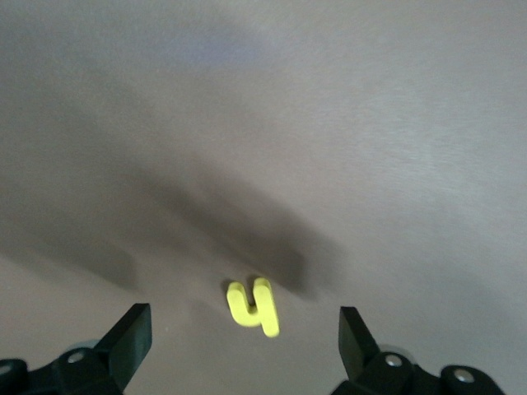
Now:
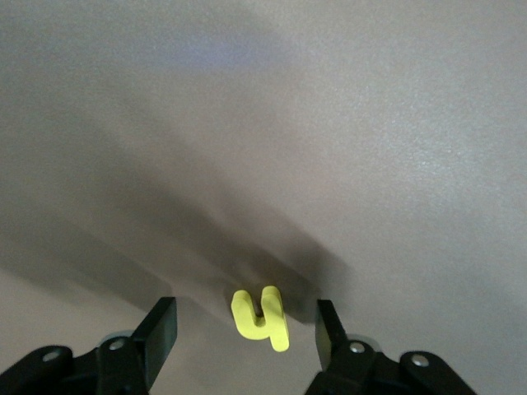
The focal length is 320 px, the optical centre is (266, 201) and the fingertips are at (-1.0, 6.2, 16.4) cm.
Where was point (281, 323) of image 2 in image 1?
[271, 311]
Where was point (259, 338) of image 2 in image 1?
[252, 325]
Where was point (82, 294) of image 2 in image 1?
[76, 279]
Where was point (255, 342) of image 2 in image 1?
[248, 329]
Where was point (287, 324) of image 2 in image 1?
[277, 311]
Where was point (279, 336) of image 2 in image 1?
[270, 322]
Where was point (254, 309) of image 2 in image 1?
[247, 298]
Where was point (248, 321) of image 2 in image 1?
[242, 309]
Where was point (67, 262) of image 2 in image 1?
[59, 250]
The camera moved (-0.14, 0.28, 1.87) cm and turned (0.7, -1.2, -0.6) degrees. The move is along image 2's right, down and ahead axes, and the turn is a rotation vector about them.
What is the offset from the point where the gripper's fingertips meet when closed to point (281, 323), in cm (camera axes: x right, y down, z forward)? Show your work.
Match in image 1: (271, 311)
Lens distortion: small
Without the rotation = (271, 311) rotated by (-0.7, 1.2, 0.6) degrees = (277, 316)
Parallax in y = 316 − 323 = -7 px, too small to triangulate
Estimated depth ≈ 14.4 cm
Right of the camera = (x − centre x) × depth ÷ focal length = (281 − 266) × 14.4 ÷ 320 = 0.7 cm
Down from the camera = (y − centre y) × depth ÷ focal length = (323 − 201) × 14.4 ÷ 320 = 5.5 cm
From the fingertips = (right, down, depth) − fingertips = (0.7, 5.5, 14.4) − (-1.0, 6.2, 16.4) = (1.7, -0.7, -2.0) cm
Between the fingers? yes
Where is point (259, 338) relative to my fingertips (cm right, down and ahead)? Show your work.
Match in image 1: (252, 325)
Lens distortion: small
Without the rotation = (252, 325) rotated by (-0.7, 1.2, 0.6) degrees = (257, 329)
Parallax in y = 329 − 338 = -9 px, too small to triangulate
Estimated depth ≈ 14.7 cm
Right of the camera = (x − centre x) × depth ÷ focal length = (259 − 266) × 14.7 ÷ 320 = -0.3 cm
Down from the camera = (y − centre y) × depth ÷ focal length = (338 − 201) × 14.7 ÷ 320 = 6.3 cm
From the fingertips = (right, down, depth) − fingertips = (-0.3, 6.3, 14.7) − (-1.0, 6.2, 16.4) = (0.7, 0.1, -1.7) cm
Between the fingers? yes
